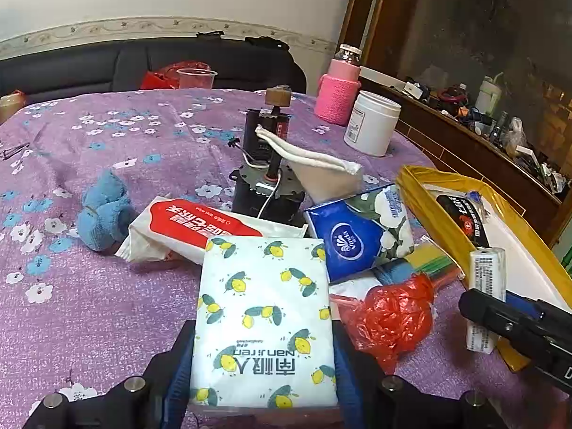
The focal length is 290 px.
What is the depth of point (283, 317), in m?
0.103
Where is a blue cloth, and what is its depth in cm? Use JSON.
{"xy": [103, 224], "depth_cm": 18.7}
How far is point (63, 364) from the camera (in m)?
0.132
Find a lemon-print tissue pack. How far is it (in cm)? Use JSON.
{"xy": [263, 343], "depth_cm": 9.7}
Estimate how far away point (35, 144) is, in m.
0.316
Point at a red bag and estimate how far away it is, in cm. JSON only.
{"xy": [163, 79], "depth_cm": 102.8}
